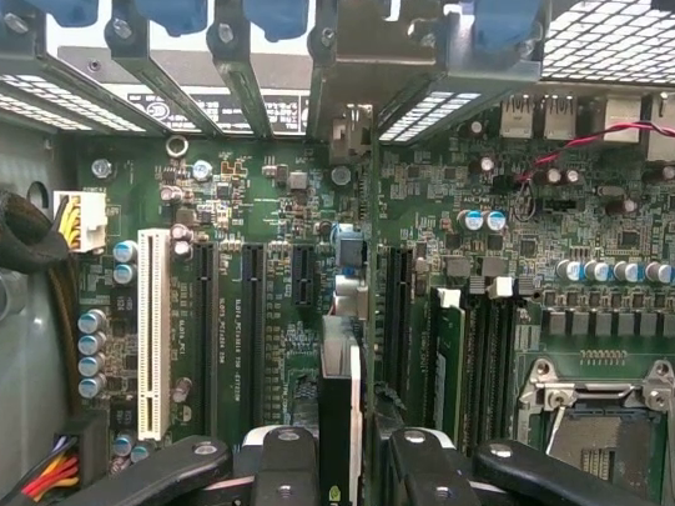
Nearer to camera: the spot at 649,347, or the spot at 79,194?
a: the spot at 79,194
b: the spot at 649,347
a
